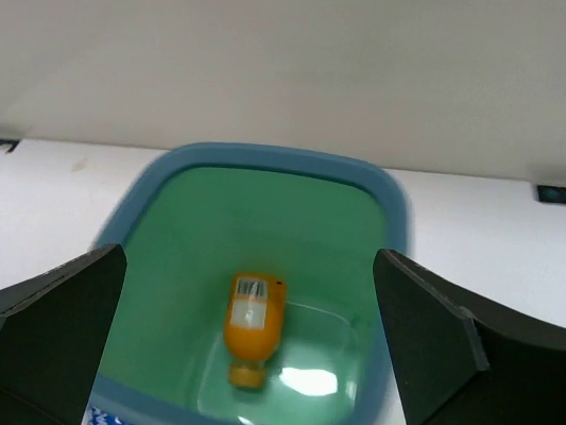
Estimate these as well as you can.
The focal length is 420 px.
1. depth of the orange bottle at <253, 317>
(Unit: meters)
0.448 metres from the camera.
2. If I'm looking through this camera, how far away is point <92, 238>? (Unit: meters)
Depth: 0.620 metres.
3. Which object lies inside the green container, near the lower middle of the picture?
It is an orange bottle with a pale label.
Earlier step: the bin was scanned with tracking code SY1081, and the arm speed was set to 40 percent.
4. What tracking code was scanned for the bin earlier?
The tracking code scanned for the bin was SY1081.
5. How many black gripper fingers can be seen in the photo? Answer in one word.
Two
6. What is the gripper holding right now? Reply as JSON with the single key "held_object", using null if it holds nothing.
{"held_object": null}
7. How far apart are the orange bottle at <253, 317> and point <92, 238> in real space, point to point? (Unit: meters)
Best guess: 0.318 metres.
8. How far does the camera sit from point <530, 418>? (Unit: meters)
It's about 0.065 metres away.
